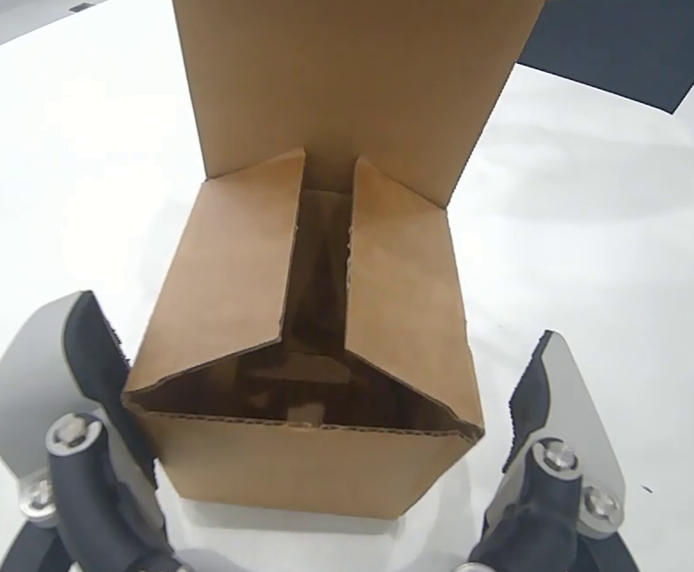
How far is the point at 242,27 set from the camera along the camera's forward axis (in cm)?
9.8

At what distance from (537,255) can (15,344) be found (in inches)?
10.17

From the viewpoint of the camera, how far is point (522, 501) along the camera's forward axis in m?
0.076

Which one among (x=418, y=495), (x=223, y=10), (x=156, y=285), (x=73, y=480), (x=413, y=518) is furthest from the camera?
(x=156, y=285)

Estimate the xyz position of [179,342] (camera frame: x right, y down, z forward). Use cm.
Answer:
(-3.6, 1.2, 8.9)

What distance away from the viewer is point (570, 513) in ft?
0.237

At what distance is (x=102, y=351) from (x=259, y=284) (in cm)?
4.2

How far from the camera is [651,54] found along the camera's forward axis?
0.848m

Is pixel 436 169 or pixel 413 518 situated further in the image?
pixel 413 518

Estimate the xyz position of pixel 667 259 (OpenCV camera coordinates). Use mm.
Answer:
(203, -17, 275)

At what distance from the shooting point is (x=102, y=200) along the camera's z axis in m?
0.248

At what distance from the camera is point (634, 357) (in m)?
0.219

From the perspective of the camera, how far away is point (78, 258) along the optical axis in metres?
0.216

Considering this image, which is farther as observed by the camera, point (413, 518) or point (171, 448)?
point (413, 518)

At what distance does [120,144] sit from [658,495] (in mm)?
358

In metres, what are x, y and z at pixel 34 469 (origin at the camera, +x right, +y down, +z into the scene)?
(-0.062, 0.036, 0.077)

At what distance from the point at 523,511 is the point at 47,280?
23.0 centimetres

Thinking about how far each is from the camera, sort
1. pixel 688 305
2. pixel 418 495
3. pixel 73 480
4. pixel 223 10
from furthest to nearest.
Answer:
pixel 688 305 > pixel 418 495 > pixel 223 10 > pixel 73 480

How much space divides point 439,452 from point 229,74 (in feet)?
0.349

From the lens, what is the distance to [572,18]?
860mm

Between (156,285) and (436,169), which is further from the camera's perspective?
(156,285)

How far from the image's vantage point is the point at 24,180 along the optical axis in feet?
0.823

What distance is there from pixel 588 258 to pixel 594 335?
0.061 metres
